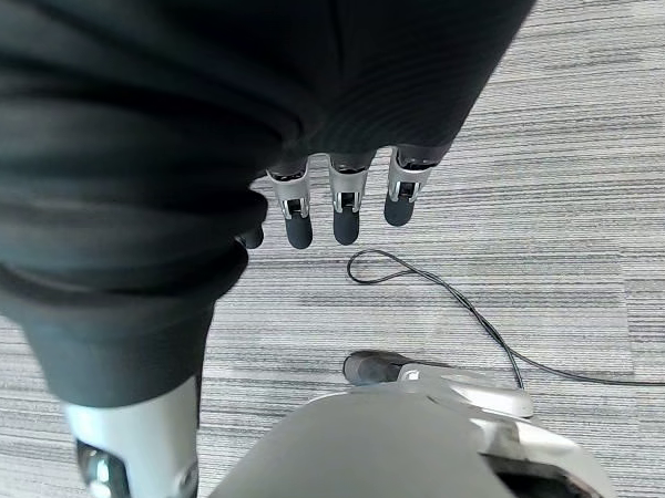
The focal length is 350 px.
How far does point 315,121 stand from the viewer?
0.08 meters

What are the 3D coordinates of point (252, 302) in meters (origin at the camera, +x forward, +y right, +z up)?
(0.686, -0.160, -0.107)

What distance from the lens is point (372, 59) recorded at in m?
0.07

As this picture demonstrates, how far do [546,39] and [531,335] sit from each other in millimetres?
521

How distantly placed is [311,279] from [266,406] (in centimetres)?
26.0

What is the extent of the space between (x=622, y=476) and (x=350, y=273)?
510mm

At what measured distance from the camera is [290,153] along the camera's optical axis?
0.293 feet

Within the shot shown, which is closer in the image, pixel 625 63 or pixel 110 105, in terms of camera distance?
pixel 110 105

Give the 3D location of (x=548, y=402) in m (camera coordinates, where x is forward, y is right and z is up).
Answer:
(0.545, 0.331, -0.236)

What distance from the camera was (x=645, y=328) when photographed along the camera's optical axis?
1.837 feet

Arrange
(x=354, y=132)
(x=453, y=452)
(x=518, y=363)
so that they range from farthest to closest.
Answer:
(x=518, y=363), (x=453, y=452), (x=354, y=132)

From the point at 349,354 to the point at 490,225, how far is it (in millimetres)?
334

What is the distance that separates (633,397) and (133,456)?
27.70 inches

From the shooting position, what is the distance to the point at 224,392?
0.68 meters

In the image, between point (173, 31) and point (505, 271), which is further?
point (505, 271)

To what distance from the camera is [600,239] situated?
584 mm

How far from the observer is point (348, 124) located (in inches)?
3.47

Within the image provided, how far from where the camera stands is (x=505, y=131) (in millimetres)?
631

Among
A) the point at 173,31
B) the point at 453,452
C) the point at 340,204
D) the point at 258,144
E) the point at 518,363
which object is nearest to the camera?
the point at 173,31

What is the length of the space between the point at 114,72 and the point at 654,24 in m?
0.89

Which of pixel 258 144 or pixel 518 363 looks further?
pixel 518 363

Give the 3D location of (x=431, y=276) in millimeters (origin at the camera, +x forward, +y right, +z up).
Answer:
(614, 172, -48)

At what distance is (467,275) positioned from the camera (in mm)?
607
